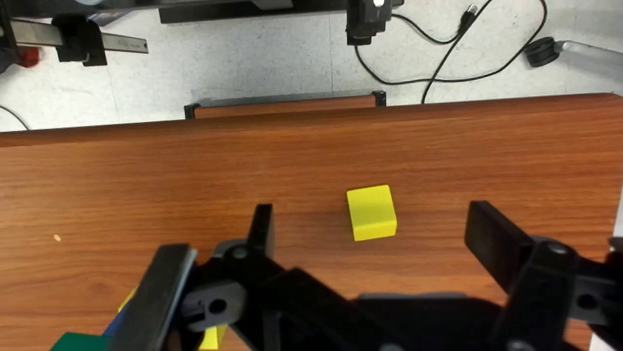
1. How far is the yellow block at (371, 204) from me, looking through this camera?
Around 9.7in
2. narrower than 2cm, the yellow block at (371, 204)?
Nope
